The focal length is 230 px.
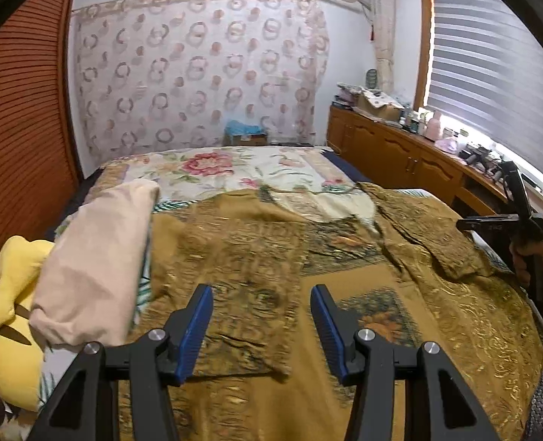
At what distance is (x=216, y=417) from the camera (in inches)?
4.41

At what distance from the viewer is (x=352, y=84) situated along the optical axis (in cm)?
201.4

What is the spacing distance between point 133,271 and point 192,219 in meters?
0.101

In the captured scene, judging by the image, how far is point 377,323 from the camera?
18.8 cm

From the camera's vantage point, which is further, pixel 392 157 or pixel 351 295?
pixel 392 157

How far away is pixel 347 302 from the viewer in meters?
0.206

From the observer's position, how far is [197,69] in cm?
156.2

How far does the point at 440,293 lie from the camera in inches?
8.39

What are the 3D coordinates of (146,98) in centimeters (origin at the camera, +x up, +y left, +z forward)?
(103.7, 102.7, 153.9)

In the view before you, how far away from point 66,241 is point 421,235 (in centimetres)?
49.5

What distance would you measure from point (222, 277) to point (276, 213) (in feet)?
0.399

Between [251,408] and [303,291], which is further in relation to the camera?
[303,291]

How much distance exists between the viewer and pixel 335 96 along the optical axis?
204.7 cm

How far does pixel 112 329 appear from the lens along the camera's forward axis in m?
0.140

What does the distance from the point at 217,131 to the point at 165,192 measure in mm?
1233

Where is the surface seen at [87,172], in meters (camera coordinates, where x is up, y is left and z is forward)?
(0.477, 1.737, 1.653)

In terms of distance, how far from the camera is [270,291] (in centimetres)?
20.6

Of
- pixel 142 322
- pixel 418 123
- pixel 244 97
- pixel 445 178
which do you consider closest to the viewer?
pixel 142 322

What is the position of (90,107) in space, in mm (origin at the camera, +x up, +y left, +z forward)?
(1001, 1535, 1362)

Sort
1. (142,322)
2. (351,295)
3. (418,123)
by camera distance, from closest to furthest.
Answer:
(142,322), (351,295), (418,123)

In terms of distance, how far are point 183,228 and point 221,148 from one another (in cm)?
118.0

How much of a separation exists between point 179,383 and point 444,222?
1.447 ft

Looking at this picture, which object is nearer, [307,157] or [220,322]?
[220,322]
